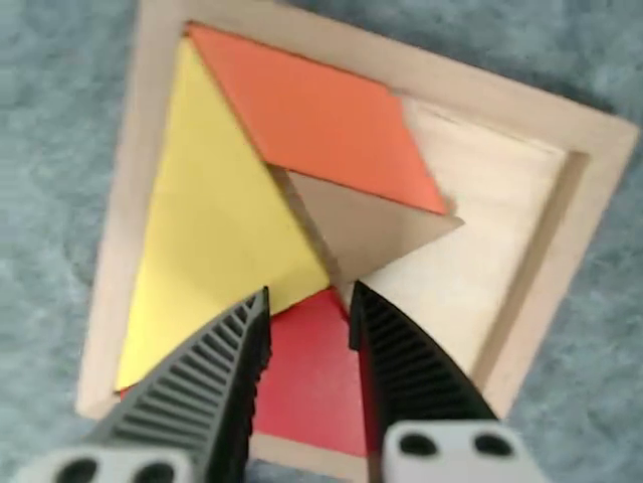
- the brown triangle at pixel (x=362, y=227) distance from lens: 0.112 meters
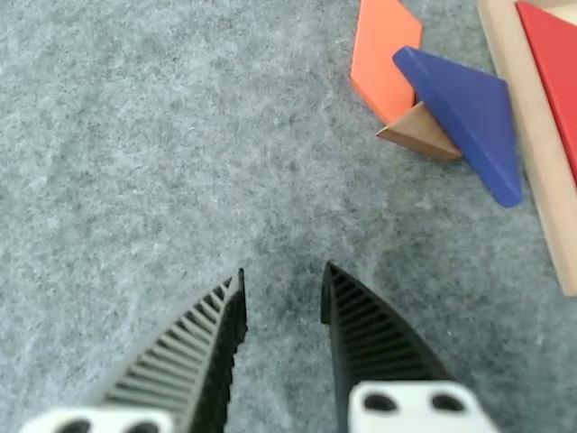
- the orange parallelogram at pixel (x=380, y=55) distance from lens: 0.155 meters
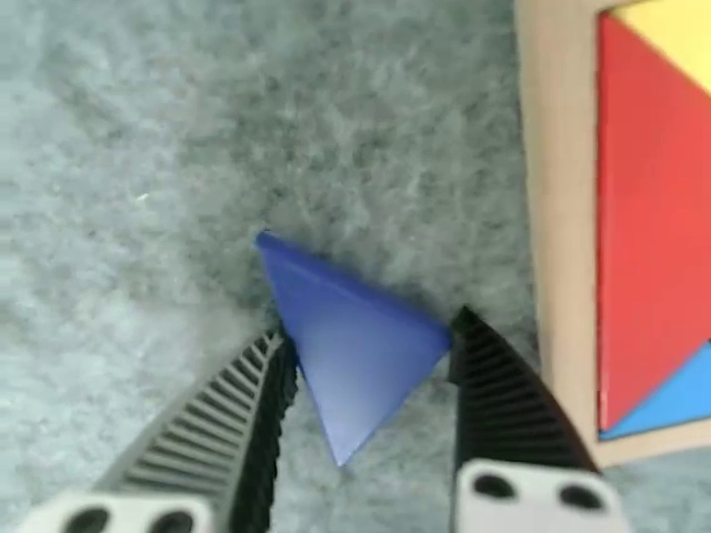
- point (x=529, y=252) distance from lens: 0.101 meters
